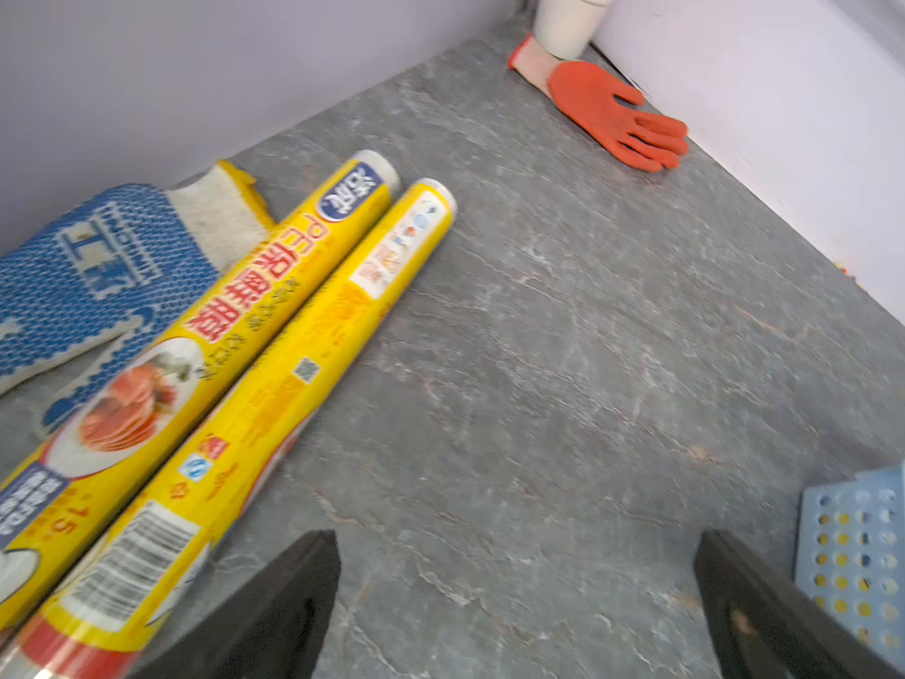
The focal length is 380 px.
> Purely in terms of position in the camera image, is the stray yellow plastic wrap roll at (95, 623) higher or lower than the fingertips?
The stray yellow plastic wrap roll at (95, 623) is lower in the camera image.
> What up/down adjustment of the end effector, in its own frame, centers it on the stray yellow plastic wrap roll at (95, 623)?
The gripper should go 7.6 centimeters down.
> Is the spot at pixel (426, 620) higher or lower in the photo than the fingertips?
The spot at pixel (426, 620) is lower in the photo.
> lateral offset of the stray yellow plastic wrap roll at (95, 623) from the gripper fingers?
Estimate: 16.4 centimeters left.
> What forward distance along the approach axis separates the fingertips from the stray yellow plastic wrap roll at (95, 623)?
Roughly 2.4 centimeters ahead of the tips.
